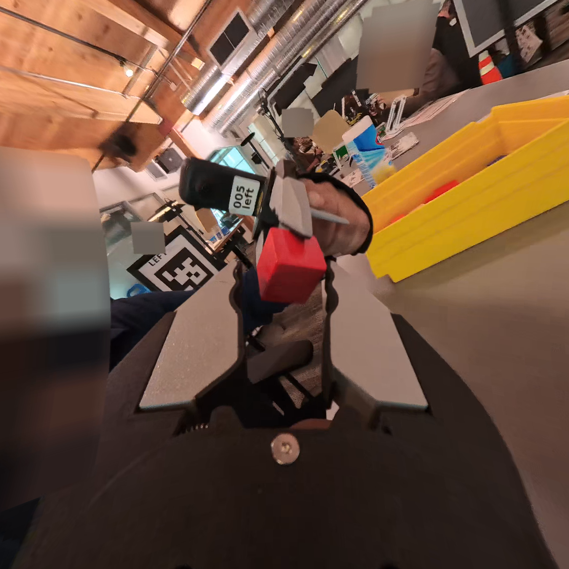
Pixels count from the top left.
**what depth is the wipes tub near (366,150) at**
67 cm.

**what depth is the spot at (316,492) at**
4 cm.

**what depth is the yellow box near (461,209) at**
32 cm.

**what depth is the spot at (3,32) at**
217 cm.

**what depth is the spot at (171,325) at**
9 cm.

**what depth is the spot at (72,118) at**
325 cm.

